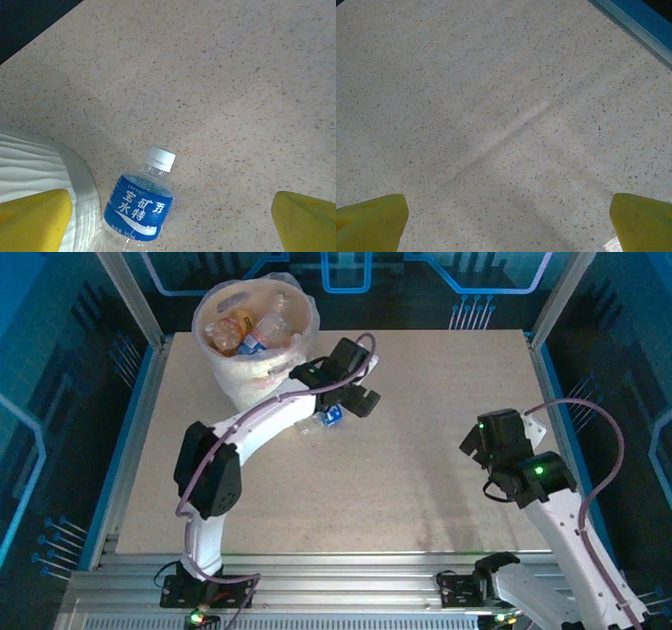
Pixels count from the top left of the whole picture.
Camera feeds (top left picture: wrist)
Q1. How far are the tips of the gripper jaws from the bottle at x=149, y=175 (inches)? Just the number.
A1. 5

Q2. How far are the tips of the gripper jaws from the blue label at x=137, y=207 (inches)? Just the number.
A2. 4

